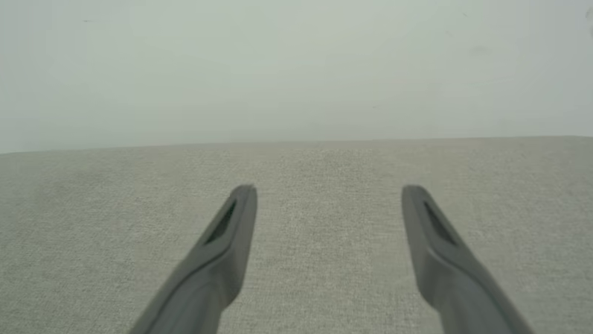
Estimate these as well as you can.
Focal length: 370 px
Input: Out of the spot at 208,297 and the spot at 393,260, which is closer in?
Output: It looks like the spot at 208,297 is nearer.
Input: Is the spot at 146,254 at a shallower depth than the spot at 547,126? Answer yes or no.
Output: yes
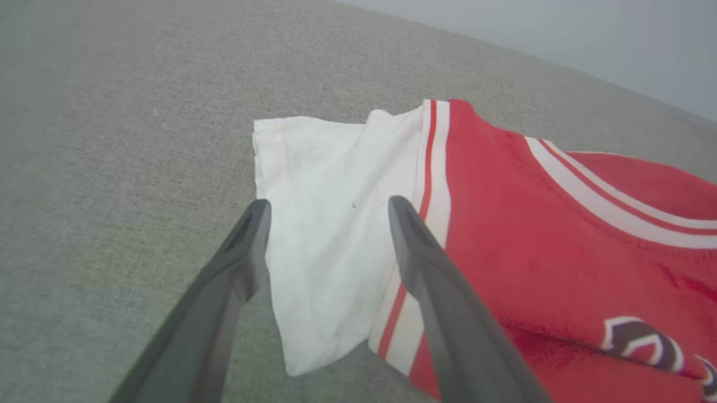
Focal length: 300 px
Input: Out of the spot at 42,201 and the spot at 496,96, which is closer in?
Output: It looks like the spot at 42,201 is nearer.
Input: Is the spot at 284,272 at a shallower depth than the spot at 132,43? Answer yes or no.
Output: yes
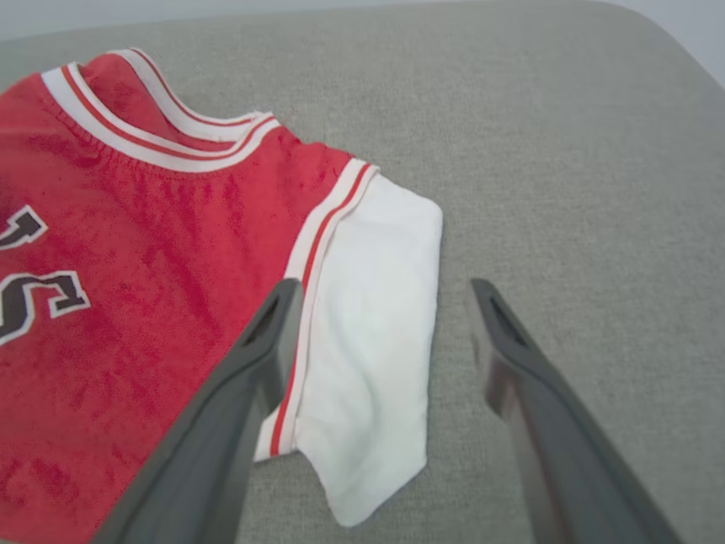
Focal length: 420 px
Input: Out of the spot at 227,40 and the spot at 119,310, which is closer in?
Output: It looks like the spot at 119,310 is nearer.
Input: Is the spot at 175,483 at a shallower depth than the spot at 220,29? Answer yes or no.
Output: yes
